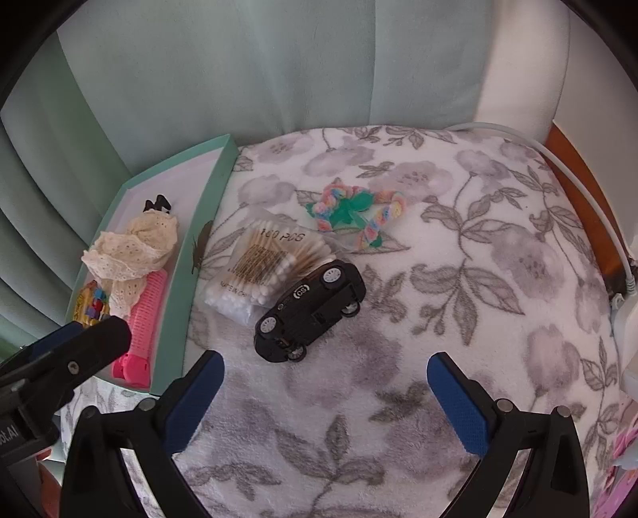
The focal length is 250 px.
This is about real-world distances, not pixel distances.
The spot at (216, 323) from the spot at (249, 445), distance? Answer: About 0.092 metres.
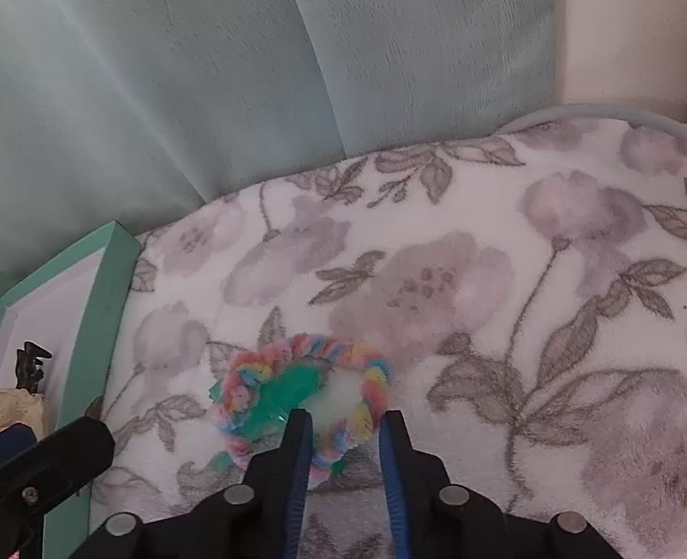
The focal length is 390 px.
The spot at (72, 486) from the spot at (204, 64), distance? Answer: About 0.192 metres.
